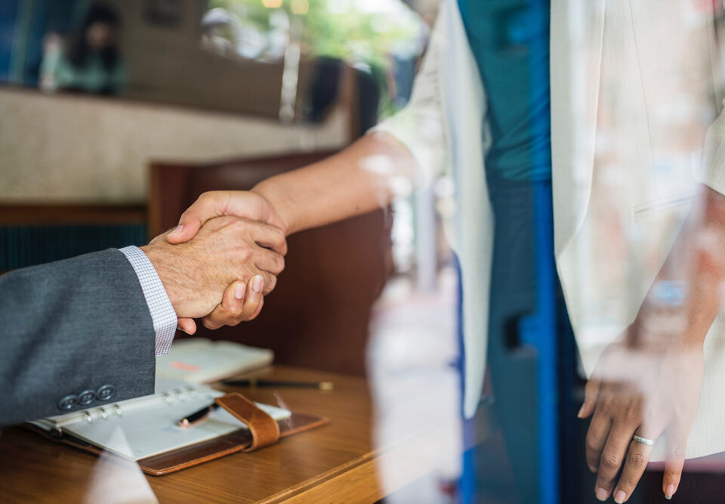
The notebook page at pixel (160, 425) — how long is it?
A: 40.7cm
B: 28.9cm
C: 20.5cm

C

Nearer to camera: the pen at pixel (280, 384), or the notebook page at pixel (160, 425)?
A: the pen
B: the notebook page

B

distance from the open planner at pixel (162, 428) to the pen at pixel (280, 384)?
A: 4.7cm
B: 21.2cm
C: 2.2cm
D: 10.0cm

B

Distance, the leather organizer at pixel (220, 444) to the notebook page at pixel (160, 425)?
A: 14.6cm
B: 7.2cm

B

